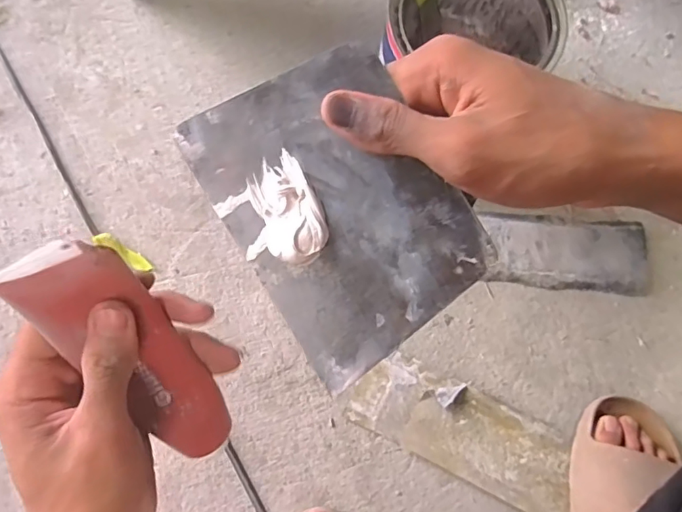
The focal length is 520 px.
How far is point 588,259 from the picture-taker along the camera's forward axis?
62.2cm

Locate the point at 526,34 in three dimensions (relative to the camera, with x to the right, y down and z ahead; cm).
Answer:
(19.8, -23.6, 55.2)

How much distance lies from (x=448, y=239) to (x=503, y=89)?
2.50 inches

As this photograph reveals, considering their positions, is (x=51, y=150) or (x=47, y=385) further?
(x=51, y=150)

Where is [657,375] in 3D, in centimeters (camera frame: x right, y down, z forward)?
(37.4, 14.1, 61.1)

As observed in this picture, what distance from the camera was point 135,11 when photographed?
68.7 centimetres

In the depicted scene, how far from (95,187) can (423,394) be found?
466 mm

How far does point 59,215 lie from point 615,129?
623mm

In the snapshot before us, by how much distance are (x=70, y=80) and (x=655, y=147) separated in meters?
0.69

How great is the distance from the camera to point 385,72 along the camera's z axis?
0.715ft

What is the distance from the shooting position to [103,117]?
65.5cm

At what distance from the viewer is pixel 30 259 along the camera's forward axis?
209 mm

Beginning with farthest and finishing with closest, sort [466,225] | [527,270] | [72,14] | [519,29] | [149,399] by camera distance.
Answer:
[72,14], [527,270], [519,29], [149,399], [466,225]

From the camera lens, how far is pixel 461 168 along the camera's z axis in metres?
0.19

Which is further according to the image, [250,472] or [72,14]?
[72,14]

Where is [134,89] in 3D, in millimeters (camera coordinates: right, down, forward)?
(-265, -213, 664)

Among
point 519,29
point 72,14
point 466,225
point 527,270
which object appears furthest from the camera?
point 72,14

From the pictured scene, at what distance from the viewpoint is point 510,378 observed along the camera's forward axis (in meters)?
0.60

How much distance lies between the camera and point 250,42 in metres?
0.68

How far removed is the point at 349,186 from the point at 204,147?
2.80 inches

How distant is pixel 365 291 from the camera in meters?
0.23

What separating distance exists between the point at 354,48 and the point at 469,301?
453mm

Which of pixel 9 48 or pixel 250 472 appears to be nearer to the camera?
pixel 250 472
